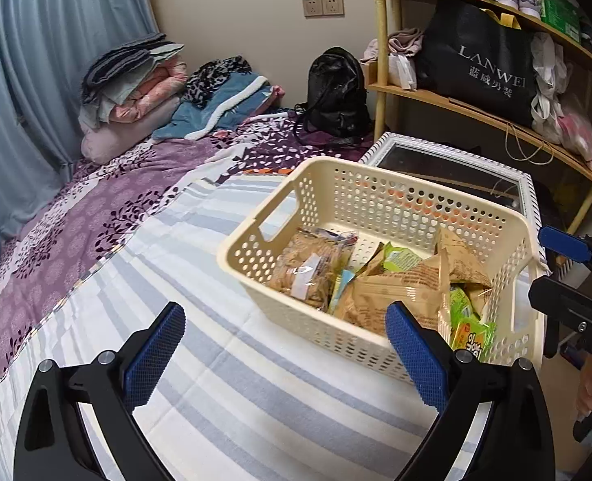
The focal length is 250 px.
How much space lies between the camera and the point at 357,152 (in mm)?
703

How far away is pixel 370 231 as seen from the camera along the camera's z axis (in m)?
0.34

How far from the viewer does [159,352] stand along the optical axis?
8.0 centimetres

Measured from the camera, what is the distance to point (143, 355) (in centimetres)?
6.8

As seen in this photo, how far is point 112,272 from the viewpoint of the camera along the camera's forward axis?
1.515 feet

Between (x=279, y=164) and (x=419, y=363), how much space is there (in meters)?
0.68

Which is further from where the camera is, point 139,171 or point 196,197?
point 139,171

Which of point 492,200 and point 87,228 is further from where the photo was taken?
point 87,228

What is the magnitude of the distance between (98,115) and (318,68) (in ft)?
3.24

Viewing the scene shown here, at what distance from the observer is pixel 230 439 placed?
183mm

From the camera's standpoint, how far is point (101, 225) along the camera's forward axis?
60.7 centimetres

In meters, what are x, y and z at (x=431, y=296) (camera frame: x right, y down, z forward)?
(0.096, 0.039, 0.155)

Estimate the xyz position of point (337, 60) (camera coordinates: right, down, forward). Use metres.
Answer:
(0.146, -0.593, 0.667)

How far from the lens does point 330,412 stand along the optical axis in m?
0.20

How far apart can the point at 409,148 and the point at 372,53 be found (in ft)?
1.10

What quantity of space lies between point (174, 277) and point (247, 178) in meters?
0.28

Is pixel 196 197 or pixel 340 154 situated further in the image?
pixel 340 154

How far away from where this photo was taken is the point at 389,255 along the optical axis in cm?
28.5

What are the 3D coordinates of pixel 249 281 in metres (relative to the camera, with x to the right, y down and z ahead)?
(-0.035, 0.032, 0.189)

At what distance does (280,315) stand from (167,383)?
0.16m

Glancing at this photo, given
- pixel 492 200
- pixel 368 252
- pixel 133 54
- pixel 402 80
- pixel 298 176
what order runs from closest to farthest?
pixel 298 176 → pixel 368 252 → pixel 492 200 → pixel 402 80 → pixel 133 54

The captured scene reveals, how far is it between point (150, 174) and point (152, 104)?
0.47m

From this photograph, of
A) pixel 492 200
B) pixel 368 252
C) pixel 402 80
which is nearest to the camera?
pixel 368 252
